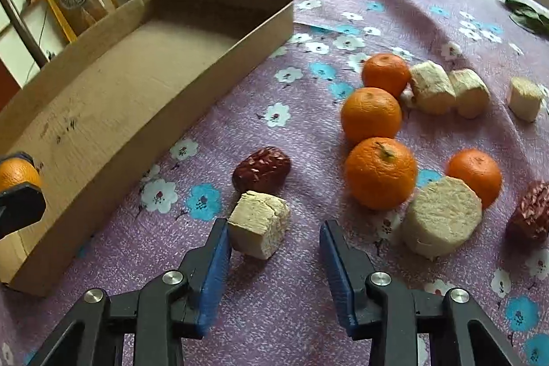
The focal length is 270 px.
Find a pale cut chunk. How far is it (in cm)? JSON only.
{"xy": [259, 224], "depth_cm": 11.2}
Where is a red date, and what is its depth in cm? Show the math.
Position in the image: (262, 168)
Opposite edges: (234, 168), (289, 171)
Size in pixels = sqrt((289 - 234)^2 + (171 - 168)^2) = 55 px
Physical size ≈ 2.8 cm
Depth = focal length * physical size / size in pixels = 270 * 2.8 / 55 = 13.7 cm
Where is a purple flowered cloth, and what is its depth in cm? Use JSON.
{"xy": [323, 359], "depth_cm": 9.3}
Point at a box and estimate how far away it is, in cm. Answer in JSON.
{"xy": [190, 98], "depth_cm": 16.7}
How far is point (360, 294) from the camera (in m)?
0.072
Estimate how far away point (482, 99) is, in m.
0.141
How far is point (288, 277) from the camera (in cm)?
11.9
